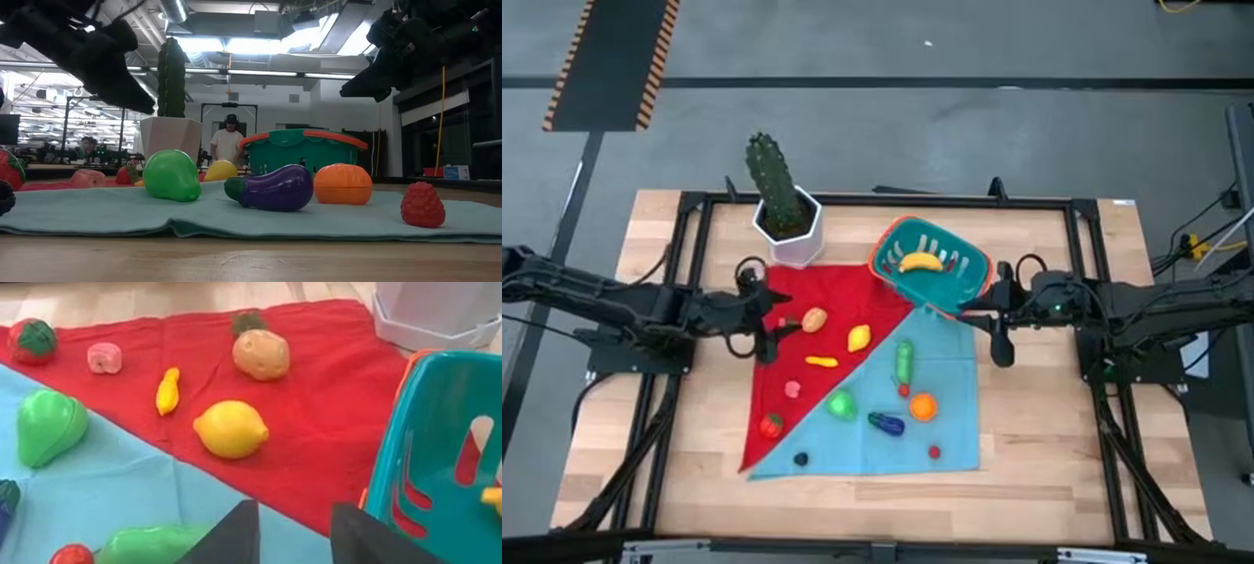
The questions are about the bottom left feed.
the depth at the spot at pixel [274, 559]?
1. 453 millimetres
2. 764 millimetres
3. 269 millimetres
3.
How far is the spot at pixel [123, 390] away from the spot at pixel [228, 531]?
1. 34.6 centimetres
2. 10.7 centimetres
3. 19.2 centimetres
1.
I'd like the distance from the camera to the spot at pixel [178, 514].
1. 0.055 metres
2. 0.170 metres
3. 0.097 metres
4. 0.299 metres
4.
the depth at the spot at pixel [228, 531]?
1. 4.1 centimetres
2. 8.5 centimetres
2.
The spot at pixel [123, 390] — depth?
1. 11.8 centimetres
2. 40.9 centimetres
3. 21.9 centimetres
2.
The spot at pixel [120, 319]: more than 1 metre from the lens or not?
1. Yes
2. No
2.
